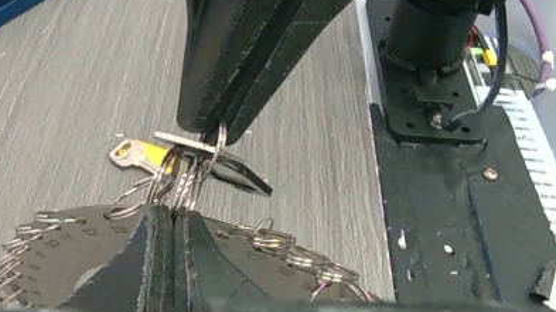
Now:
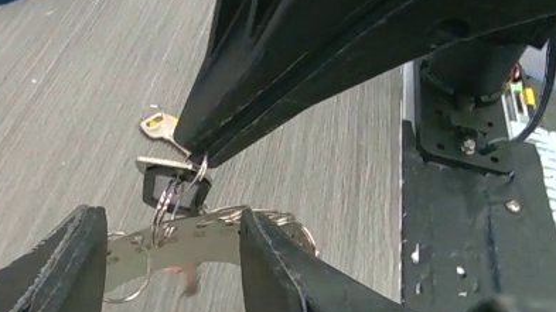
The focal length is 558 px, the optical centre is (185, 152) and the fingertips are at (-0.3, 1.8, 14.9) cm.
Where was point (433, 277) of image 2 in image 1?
[423, 260]
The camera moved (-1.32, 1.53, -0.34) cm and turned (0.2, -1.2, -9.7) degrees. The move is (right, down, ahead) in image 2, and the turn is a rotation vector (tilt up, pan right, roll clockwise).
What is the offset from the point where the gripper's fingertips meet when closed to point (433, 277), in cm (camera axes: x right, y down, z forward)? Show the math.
Same point in image 1: (423, 260)
Lens distortion: small
Corrected for the turn = (423, 260) rotated by (-0.2, 1.2, 9.7) degrees = (415, 303)
Parallax in y = 303 - 277 = 26 px
Pixels from centre = 303 - 152 = 151 px
Depth = (focal length × move down - pixels from centre × move ahead) / parallax = (558 × 1.53 - 151 × (-0.34)) / 26 = (853.74 - (-51.34)) / 26 = 905.08 / 26 = 34.8 cm
Right of the camera ≈ 15.7 cm
Down from the camera ≈ 7.9 cm
From the fingertips = (right, down, depth) - fingertips = (15.7, 7.9, 34.8) - (-0.3, 1.8, 14.9) = (16.0, 6.1, 19.9) cm
Between the fingers? no
